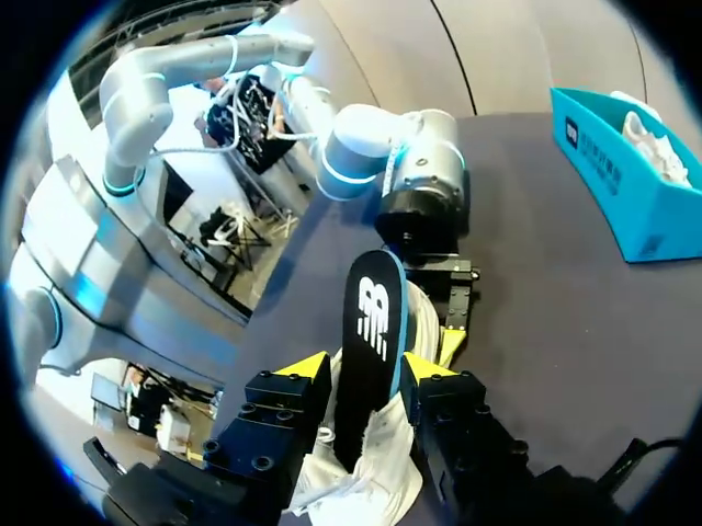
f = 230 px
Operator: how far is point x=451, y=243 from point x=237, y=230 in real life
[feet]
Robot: 7.2 feet
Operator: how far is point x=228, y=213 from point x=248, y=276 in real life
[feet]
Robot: 2.3 feet
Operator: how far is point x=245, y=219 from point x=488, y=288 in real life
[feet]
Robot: 7.4 feet
